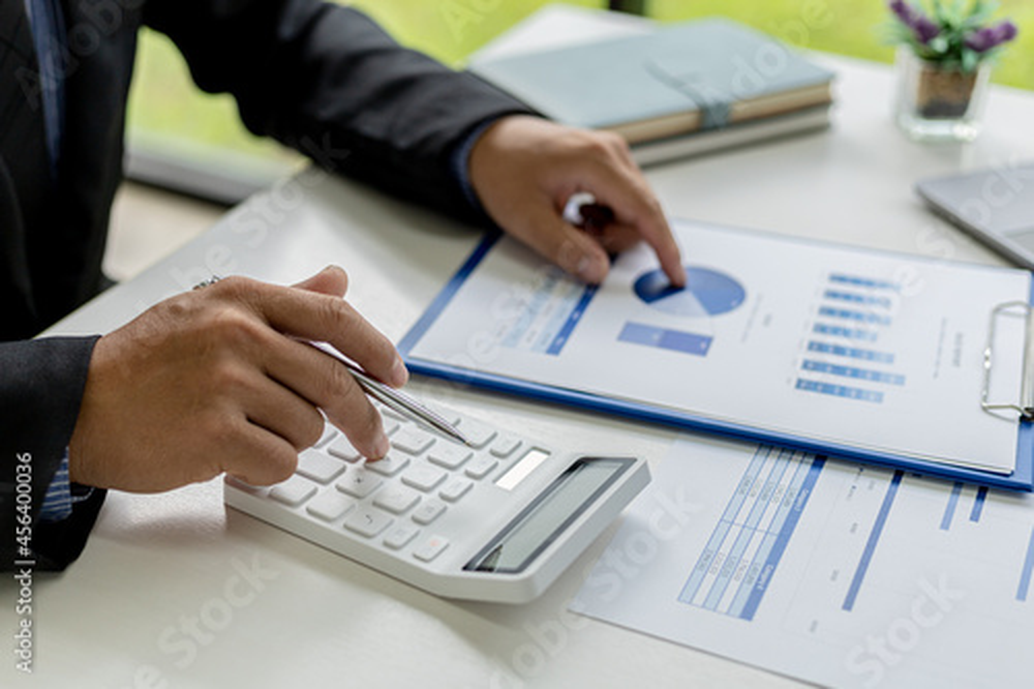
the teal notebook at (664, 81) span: 202 mm
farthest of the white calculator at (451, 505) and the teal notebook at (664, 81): the teal notebook
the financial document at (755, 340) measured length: 273 mm
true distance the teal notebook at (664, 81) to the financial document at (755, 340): 271 mm
